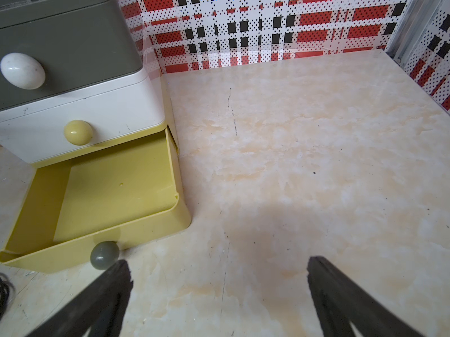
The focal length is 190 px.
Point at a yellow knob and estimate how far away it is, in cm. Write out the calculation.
Position in the image: (78, 130)
Edges: (78, 120), (78, 145)
Size in the image = 145 - 120 = 25 px
Physical size: about 2.8 cm
Distance = focal length * physical size / size in the image = 190 * 2.8 / 25 = 21.3 cm
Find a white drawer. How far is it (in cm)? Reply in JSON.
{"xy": [121, 111], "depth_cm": 24.0}
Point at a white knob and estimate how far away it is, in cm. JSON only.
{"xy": [22, 70], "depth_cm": 16.8}
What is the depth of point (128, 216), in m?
0.27
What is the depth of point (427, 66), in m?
0.41
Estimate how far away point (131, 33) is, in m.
0.20
